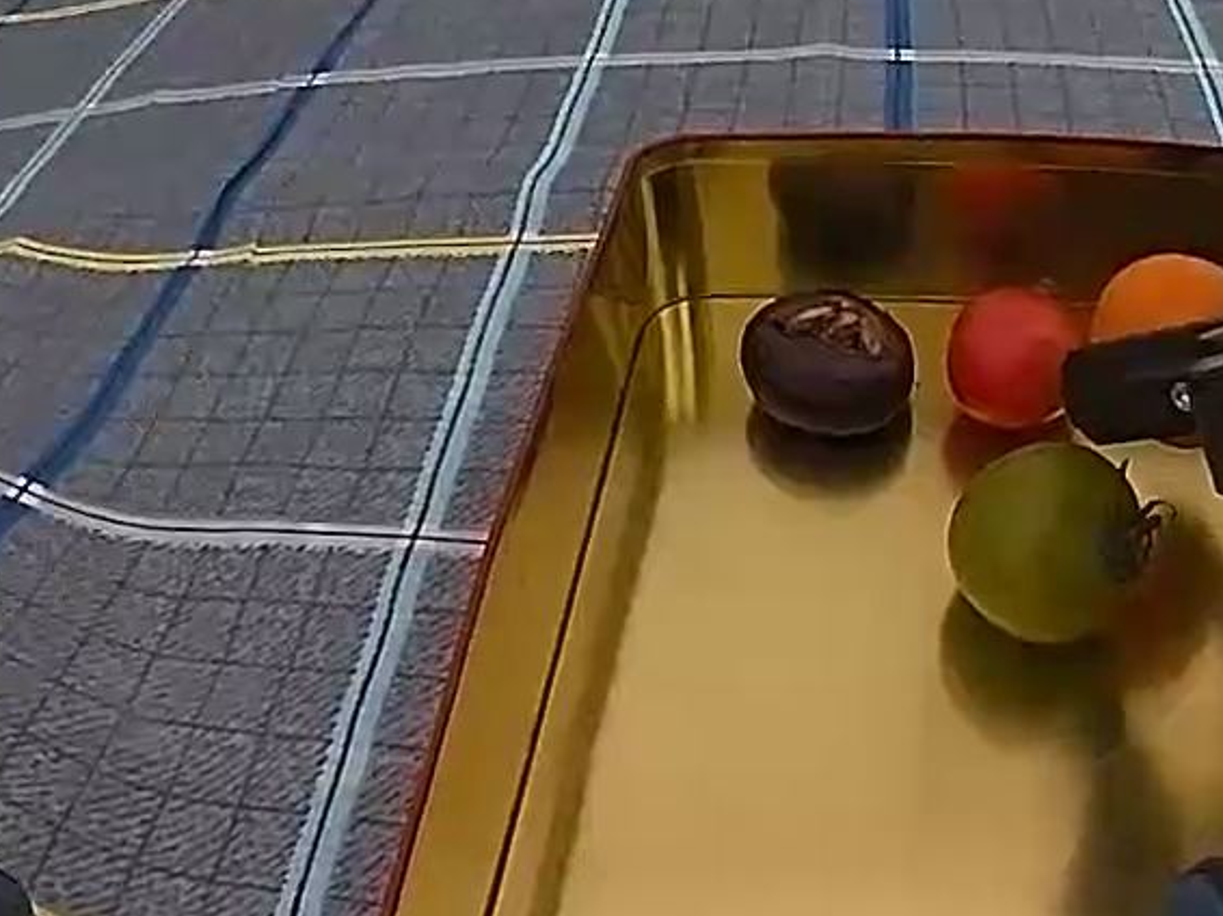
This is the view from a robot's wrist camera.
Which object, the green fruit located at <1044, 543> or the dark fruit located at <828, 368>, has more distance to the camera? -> Of the green fruit located at <1044, 543> and the dark fruit located at <828, 368>, the one with the larger depth is the dark fruit.
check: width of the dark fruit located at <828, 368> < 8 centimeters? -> yes
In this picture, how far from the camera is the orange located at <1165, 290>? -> In camera coordinates, the orange located at <1165, 290> has a depth of 25 centimeters.
